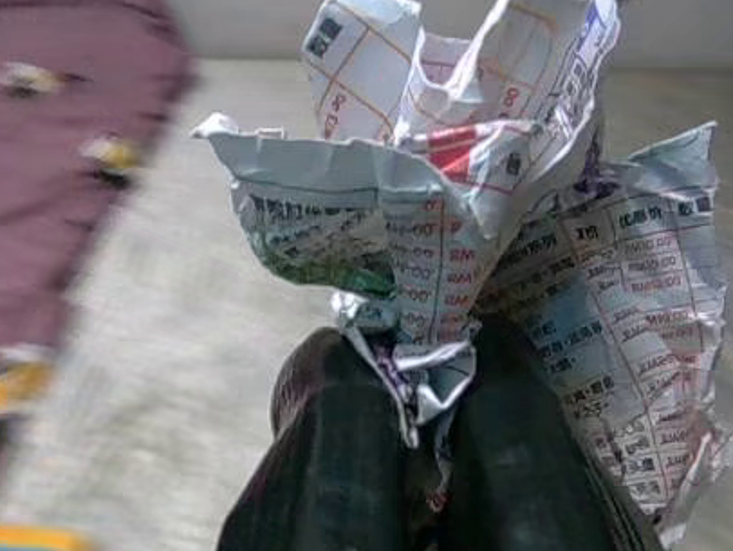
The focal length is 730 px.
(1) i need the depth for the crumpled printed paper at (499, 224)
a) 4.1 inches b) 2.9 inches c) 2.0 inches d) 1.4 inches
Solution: b)
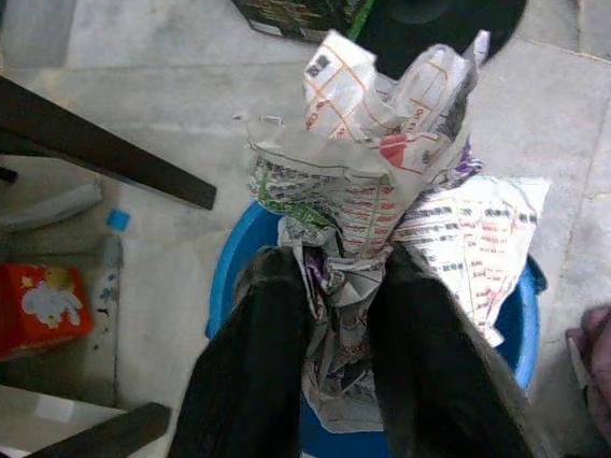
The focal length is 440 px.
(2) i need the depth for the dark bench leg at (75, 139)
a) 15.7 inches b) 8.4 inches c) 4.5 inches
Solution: a)
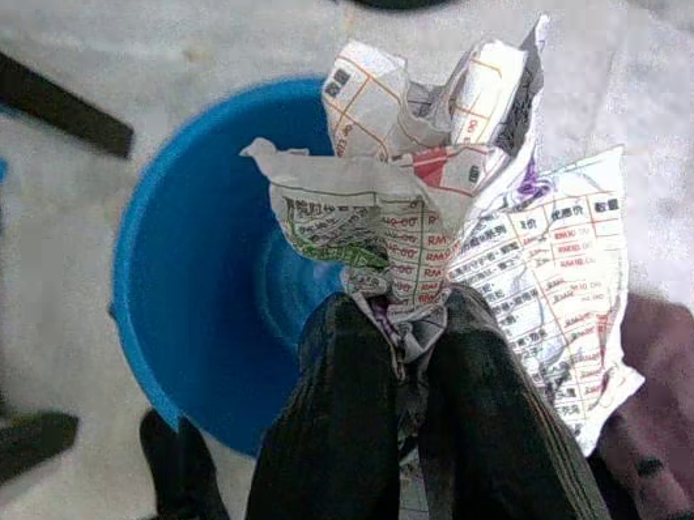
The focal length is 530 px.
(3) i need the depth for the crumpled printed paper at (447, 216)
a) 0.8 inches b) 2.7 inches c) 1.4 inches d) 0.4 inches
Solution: b)
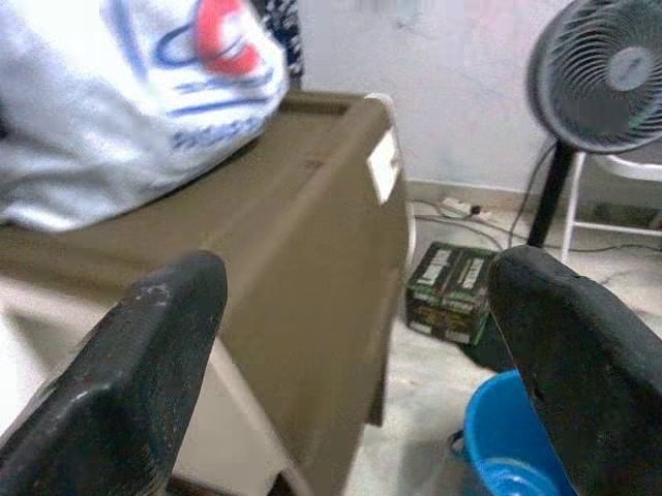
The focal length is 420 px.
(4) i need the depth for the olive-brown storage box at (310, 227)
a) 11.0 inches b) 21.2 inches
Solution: a)
